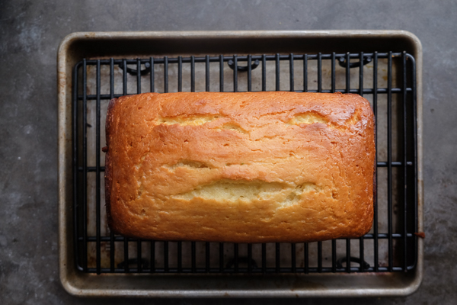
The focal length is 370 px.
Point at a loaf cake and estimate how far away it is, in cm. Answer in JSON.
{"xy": [239, 167], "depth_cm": 30.5}
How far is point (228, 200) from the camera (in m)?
0.310
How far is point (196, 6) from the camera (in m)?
0.398
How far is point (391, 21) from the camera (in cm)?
39.6
